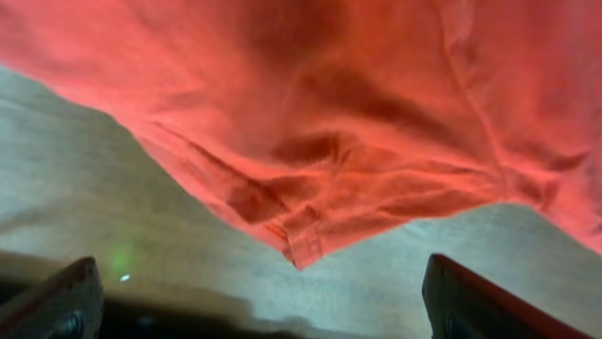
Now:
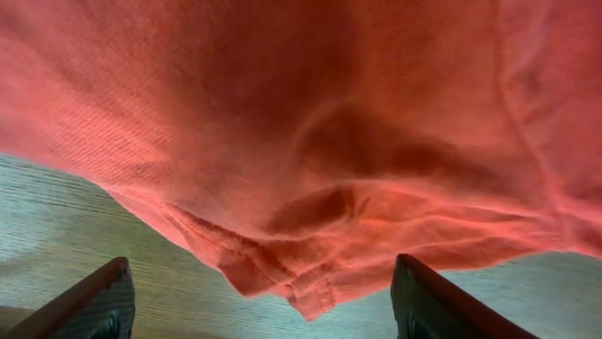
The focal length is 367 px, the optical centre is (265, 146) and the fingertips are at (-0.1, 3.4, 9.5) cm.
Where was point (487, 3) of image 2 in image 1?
out of view
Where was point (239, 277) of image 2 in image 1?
[244, 211]
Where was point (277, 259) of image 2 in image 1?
[276, 196]
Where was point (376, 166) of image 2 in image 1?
[354, 110]
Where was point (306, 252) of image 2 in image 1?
[300, 190]
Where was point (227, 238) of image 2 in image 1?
[236, 178]
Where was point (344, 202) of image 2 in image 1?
[330, 146]
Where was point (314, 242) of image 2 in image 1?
[306, 183]
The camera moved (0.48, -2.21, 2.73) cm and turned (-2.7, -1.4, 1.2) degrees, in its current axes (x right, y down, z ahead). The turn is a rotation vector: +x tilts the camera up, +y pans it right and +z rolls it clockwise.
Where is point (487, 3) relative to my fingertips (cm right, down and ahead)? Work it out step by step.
Same point in image 1: out of view, so can't triangulate
Depth ≈ 8.3 cm
Right of the camera = (x - centre x) · depth / focal length = (487 - 265) · 8.3 / 367 = 5.0 cm
Down from the camera = (y - centre y) · depth / focal length = (3 - 146) · 8.3 / 367 = -3.2 cm
From the fingertips = (right, down, depth) - fingertips = (5.0, -3.2, 8.3) - (-0.1, 3.4, 9.5) = (5.1, -6.6, -1.2) cm
Would the fingertips close on that exact spot? no
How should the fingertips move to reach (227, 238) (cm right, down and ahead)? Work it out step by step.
Same point in image 1: (236, 178)
Lens distortion: small
Corrected for the turn = (236, 178) rotated by (2.7, 1.4, -1.2) degrees = (246, 161)
Shift in y = 161 - 238 = -77 px
Pixels from centre = 161 - 146 = 15 px
Depth = (focal length · move down - pixels from centre · move ahead) / shift = (367 · (-2.21) - 15 · 2.73) / (-77) = (-811.07 - 40.95) / (-77) = -852.02 / (-77) = 11.1 cm
Right of the camera = (x - centre x) · depth / focal length = (227 - 265) · 11.1 / 367 = -1.1 cm
Down from the camera = (y - centre y) · depth / focal length = (238 - 146) · 11.1 / 367 = 2.8 cm
From the fingertips = (right, down, depth) - fingertips = (-1.1, 2.8, 11.1) - (-0.1, 3.4, 9.5) = (-1.0, -0.6, 1.6) cm
Would the fingertips close on that exact spot? no
